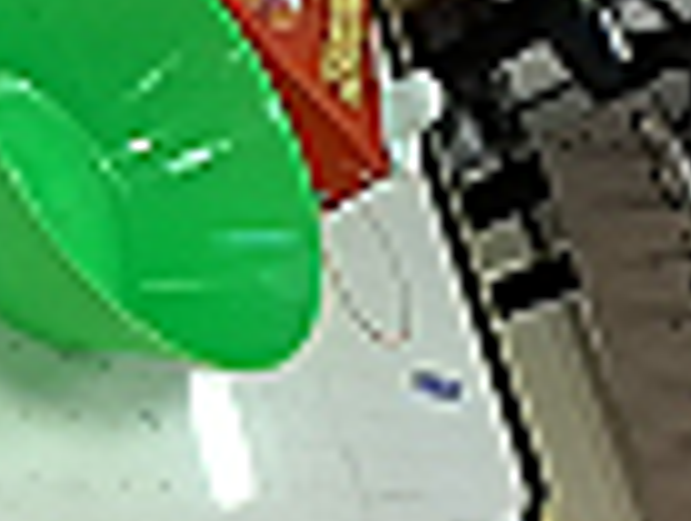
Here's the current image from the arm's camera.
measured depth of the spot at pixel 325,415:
0.527 m
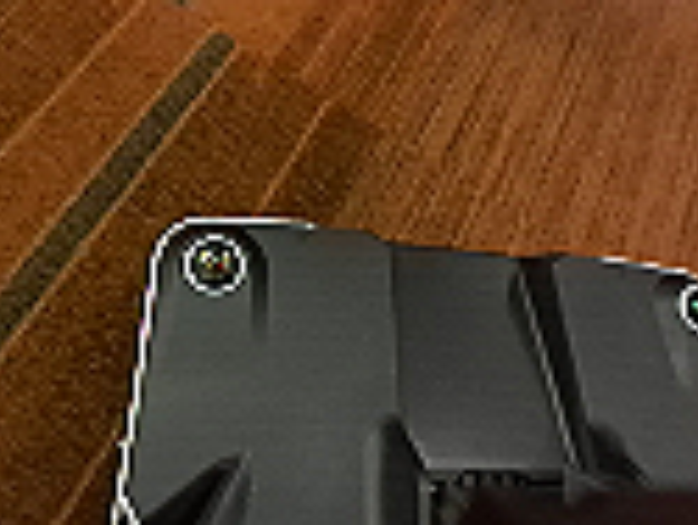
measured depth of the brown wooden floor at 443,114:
0.944 m
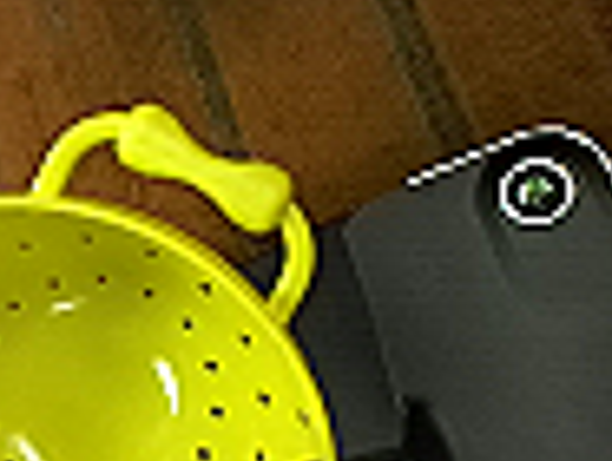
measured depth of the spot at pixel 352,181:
0.864 m
